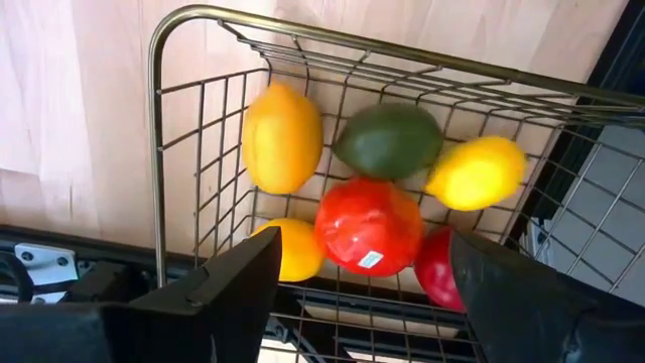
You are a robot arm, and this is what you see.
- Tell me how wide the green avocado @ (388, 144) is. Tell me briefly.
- Looks like 5.1 centimetres.
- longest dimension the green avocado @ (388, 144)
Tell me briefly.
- Roughly 7.3 centimetres.
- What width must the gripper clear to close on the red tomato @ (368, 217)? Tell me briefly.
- Just about 7.7 centimetres.
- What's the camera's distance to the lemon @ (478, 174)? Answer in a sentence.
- It's 22.0 centimetres away.
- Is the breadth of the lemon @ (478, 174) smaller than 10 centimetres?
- yes
